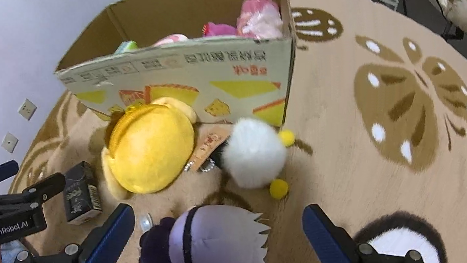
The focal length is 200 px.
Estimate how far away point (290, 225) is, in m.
0.158
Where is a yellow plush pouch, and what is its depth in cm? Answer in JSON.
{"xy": [150, 146], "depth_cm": 16.4}
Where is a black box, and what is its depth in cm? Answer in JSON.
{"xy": [80, 194], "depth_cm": 18.6}
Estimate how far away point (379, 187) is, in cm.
15.1
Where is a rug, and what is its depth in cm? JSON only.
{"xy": [385, 106], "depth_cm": 18.3}
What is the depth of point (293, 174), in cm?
17.7
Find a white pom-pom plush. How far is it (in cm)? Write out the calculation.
Position in the image: (255, 153)
Opposite edges: (241, 187), (267, 124)
Apparent size = √((267 - 241)² + (187 - 124)²) = 68 px
Physical size ≈ 5.7 cm
Distance = focal length × physical size / apparent size = 200 × 5.7 / 68 = 16.8 cm
